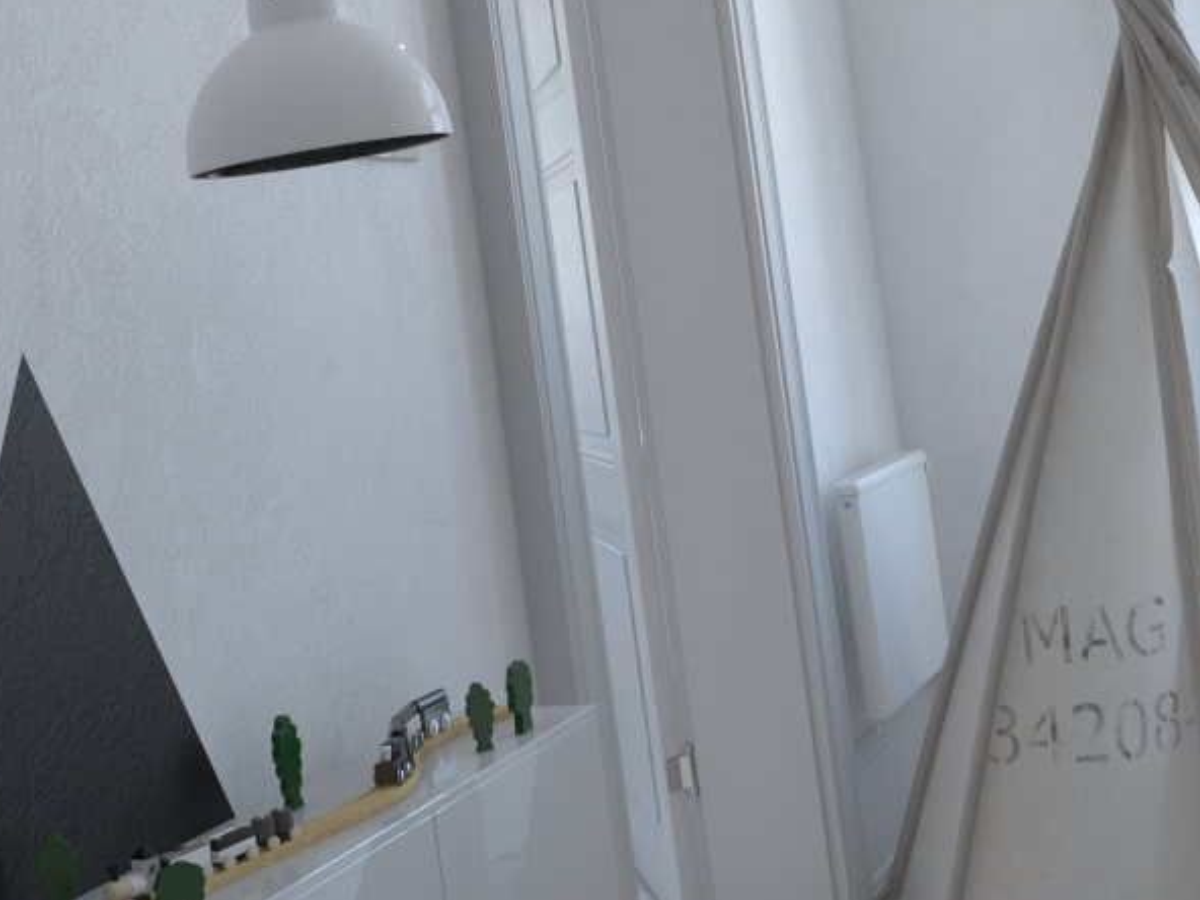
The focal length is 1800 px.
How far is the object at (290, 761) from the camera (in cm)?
154.3
